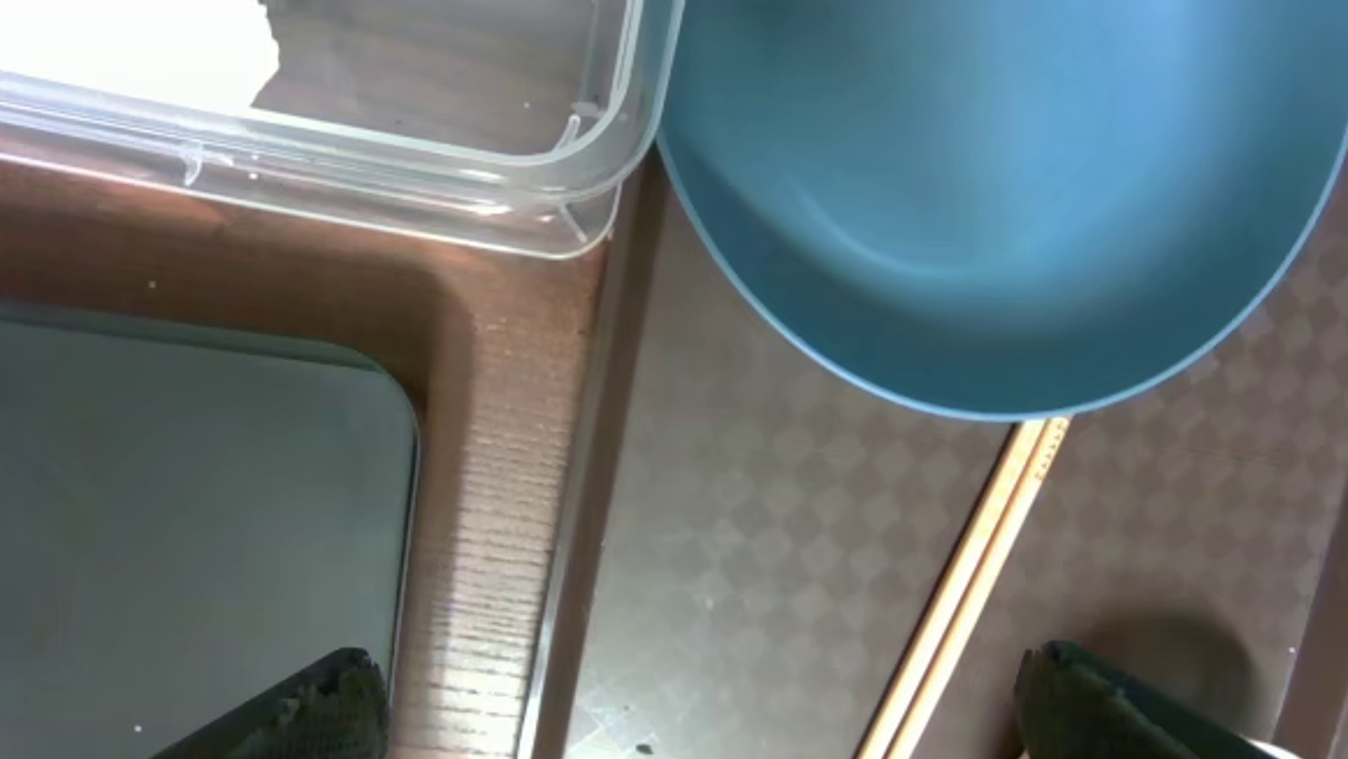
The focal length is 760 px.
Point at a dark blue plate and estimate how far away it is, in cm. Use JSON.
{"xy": [1017, 186], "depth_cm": 24.9}
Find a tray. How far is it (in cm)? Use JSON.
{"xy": [738, 535], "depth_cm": 25.1}
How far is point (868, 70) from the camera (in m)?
0.24
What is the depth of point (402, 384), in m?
0.23
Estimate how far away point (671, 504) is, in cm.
24.6
